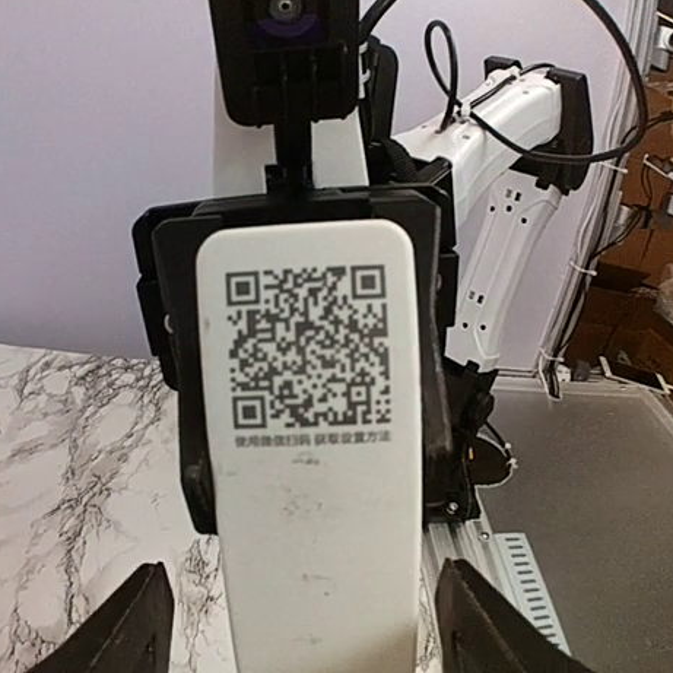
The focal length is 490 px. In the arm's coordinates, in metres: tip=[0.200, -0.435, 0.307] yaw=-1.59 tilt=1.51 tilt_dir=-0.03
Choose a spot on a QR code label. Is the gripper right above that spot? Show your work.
QR code label: at (310, 329)
Going straight down, the gripper lands at: (303, 589)
Gap right in the image ≈ -0.004 m
Gap up in the image ≈ 0.008 m
Image right, in the arm's axes = (cos(yaw), sin(yaw)) = (cos(-1.59), sin(-1.59)) = (-0.019, -1.000)
Image up, in the arm's axes = (-sin(yaw), cos(yaw)) = (1.000, -0.019)
Move = gap right * image right + gap up * image up = -0.004 * (-0.019, -1.000) + 0.008 * (1.000, -0.019) = (0.008, 0.004) m
Target = tip + move = (0.200, -0.435) + (0.008, 0.004) = (0.208, -0.431) m
Length of the move = sqrt(0.008^2 + 0.004^2) = 0.009 m
Lined up (within 0.02 m)? 0.009 < 0.02, so yes
